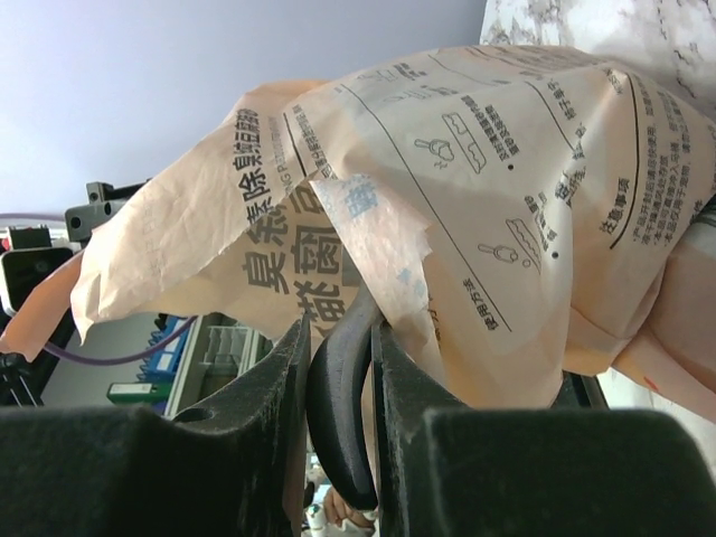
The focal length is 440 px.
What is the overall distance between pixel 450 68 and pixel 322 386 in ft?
0.544

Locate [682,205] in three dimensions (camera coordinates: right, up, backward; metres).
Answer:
(0.120, 0.024, -0.162)

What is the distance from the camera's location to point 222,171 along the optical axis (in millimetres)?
176

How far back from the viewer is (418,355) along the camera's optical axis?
0.132 m

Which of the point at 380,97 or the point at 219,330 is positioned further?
the point at 219,330

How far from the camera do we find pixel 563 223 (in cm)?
15.1

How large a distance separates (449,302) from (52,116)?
0.771 meters

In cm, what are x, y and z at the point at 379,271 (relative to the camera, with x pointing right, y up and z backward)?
(0.6, 0.0, -14.4)

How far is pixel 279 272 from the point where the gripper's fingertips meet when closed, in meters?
0.066

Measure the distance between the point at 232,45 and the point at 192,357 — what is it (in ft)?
6.279

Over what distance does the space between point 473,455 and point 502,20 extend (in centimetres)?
51.5

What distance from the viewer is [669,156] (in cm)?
16.2

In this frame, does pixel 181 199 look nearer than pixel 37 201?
Yes

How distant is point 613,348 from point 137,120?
71.9cm

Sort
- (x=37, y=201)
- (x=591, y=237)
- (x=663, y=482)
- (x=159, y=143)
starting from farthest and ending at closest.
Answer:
(x=37, y=201)
(x=159, y=143)
(x=591, y=237)
(x=663, y=482)

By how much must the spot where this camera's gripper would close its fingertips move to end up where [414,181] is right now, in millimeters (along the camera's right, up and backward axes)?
(25, 52, -9)

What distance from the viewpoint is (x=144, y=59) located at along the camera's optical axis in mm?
601

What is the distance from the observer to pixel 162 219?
0.177 meters

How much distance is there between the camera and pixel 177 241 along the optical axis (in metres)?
0.174

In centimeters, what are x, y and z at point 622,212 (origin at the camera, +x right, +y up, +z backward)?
(9.6, 2.2, -16.0)

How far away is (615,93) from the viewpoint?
16.0cm

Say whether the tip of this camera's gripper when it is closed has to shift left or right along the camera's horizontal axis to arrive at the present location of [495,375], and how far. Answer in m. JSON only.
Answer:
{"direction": "right", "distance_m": 0.049}

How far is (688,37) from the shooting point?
0.194 meters

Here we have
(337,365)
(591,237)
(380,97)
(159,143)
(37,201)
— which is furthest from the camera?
(37,201)

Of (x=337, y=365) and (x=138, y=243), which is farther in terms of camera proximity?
(x=138, y=243)

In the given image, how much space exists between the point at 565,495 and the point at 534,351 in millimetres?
122

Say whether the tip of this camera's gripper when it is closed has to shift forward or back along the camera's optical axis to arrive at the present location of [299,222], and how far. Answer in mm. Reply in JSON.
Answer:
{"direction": "forward", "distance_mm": 52}
